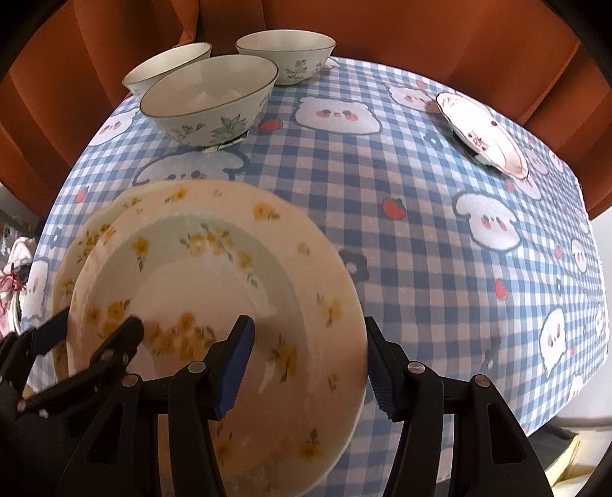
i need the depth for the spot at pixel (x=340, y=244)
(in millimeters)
The depth is 177 mm.

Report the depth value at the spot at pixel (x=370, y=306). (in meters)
The spot at pixel (x=370, y=306) sits about 0.163 m away.

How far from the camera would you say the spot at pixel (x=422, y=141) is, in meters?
0.233 m from the camera.

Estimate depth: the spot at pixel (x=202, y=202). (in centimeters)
I'd say 12.8 cm.

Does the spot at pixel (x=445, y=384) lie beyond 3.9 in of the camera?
no

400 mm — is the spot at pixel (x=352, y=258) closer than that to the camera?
yes

